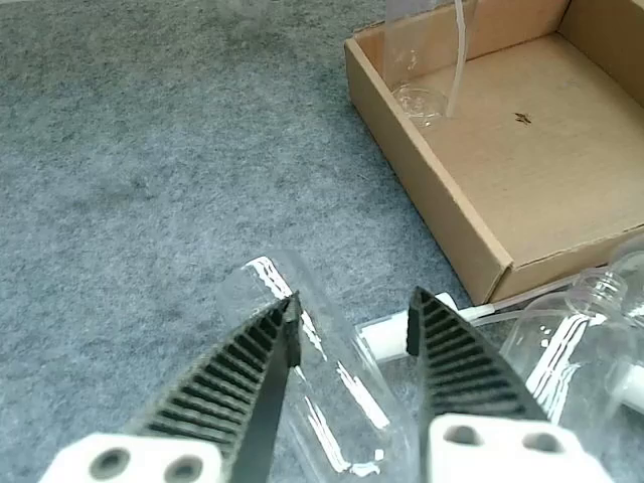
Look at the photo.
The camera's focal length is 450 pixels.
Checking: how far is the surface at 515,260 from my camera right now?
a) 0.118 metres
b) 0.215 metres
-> b) 0.215 metres
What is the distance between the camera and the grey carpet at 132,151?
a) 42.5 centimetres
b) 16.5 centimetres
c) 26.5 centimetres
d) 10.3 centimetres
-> c) 26.5 centimetres
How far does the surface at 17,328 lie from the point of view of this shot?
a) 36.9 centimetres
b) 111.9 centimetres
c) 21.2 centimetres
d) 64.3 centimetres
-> c) 21.2 centimetres
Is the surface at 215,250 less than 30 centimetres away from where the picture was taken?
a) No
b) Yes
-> b) Yes
